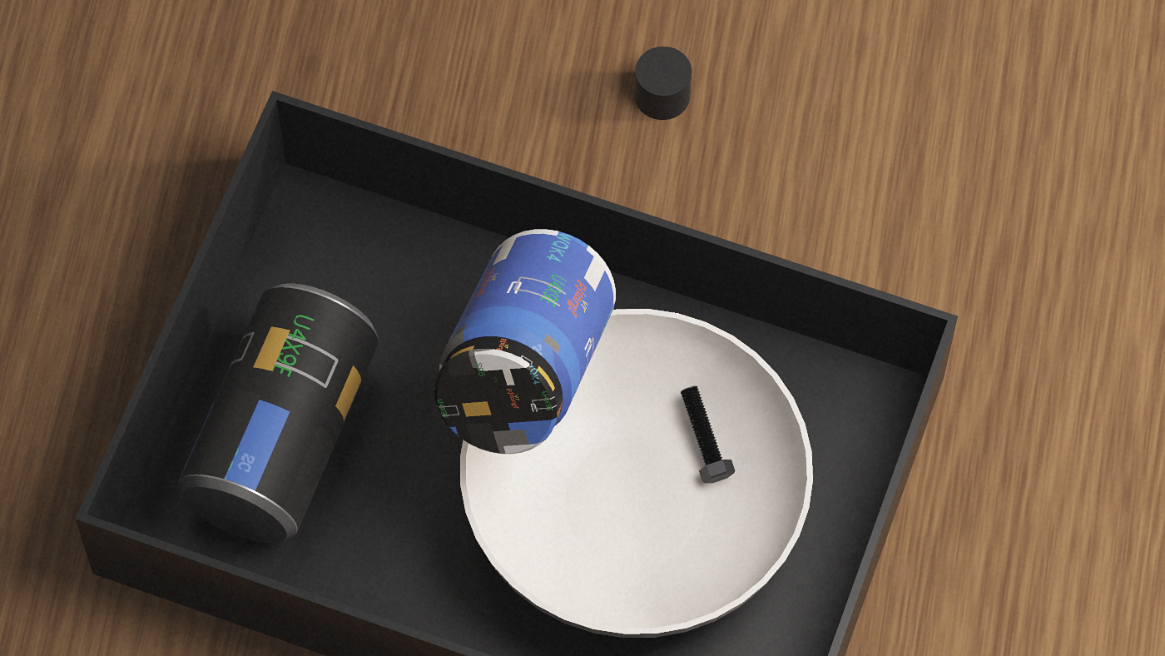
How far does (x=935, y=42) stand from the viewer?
202.0cm

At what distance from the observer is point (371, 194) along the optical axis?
6.478ft

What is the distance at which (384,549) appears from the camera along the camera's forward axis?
1.886 metres

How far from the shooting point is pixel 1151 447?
6.288 feet

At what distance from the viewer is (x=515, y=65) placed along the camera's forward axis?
2.013 metres

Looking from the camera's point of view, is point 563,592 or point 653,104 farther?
point 653,104

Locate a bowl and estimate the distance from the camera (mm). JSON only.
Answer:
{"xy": [640, 490], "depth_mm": 1897}

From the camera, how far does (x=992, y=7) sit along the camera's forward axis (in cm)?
203.0

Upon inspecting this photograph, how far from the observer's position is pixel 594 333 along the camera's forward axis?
1821 mm

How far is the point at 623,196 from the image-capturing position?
6.491 ft

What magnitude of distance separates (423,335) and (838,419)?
22.5cm

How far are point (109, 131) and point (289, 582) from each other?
287mm

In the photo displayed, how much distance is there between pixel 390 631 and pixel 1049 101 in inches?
19.45

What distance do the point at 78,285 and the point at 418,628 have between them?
272mm

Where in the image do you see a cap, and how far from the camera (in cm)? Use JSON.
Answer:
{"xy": [662, 82], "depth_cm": 197.7}

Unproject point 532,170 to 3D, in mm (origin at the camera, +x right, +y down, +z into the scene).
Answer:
(-27, -86, 1985)

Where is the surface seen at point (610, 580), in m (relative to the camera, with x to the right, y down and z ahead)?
(0.014, 0.130, 1.874)

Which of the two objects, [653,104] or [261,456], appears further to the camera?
[653,104]
